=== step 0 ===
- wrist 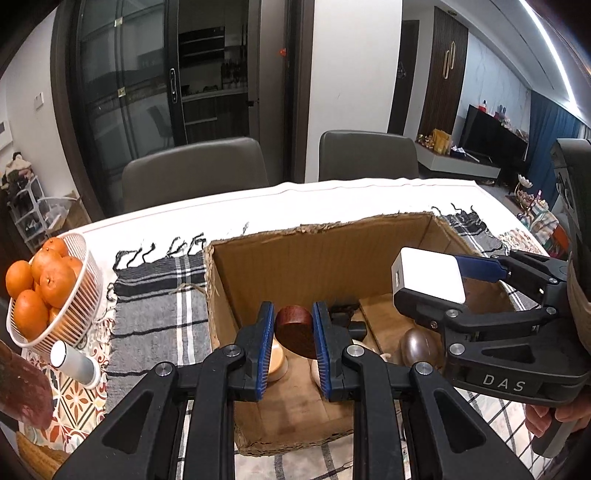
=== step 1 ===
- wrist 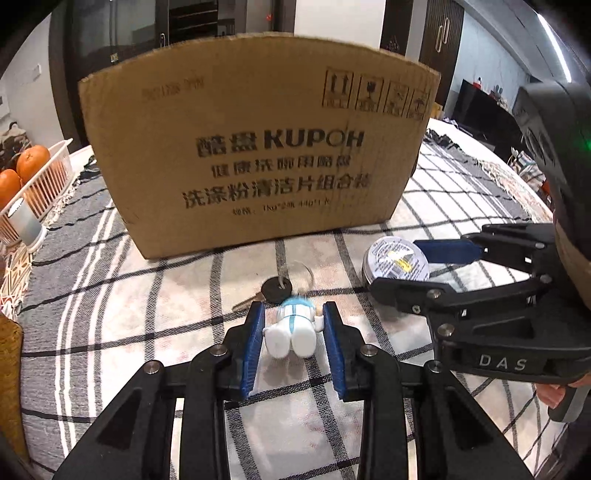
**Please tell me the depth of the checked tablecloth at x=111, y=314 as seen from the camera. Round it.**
0.13 meters

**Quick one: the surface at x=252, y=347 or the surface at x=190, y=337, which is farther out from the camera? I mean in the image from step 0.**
The surface at x=190, y=337

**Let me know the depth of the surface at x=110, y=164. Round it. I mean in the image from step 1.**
0.09 meters

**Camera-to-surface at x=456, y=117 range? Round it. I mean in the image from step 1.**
2.14 meters

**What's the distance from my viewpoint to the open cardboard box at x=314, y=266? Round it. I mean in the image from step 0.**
0.22 meters

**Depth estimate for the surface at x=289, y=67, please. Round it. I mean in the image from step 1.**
0.09 meters

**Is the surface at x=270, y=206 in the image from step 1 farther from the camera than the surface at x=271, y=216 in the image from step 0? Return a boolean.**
False

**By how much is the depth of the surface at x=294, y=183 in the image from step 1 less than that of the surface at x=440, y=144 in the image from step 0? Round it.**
1.85 meters

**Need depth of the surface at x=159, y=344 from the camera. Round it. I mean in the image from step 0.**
0.24 meters

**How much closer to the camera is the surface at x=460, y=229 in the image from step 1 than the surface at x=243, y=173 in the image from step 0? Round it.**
0.28 meters

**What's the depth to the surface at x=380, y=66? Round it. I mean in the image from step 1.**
0.09 meters

